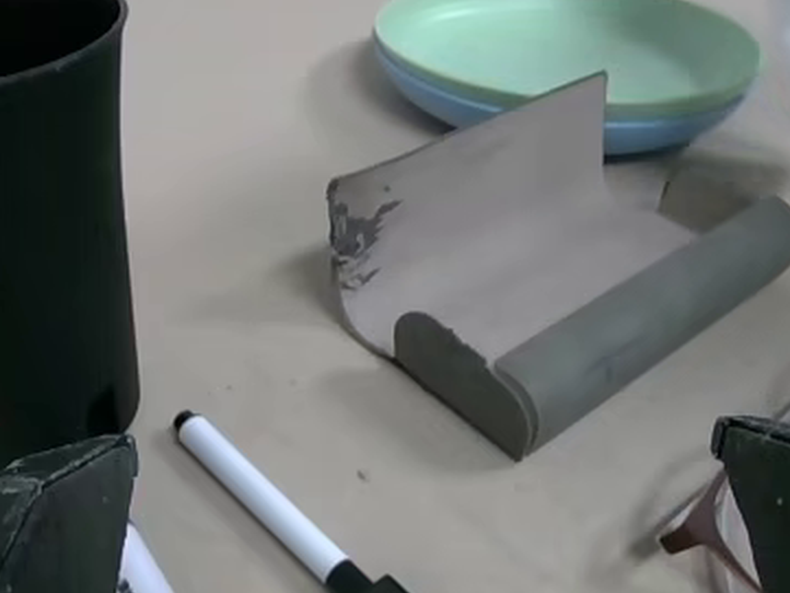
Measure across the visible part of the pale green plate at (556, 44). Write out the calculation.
Real span: about 17.8 cm
Opposite edges: (377, 23), (758, 69)
Span in the image = sqrt((758 - 377)^2 + (69 - 23)^2) = 384 px
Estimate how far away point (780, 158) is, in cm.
37.3
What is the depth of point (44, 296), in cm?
19.0
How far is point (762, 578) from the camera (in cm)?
9.6
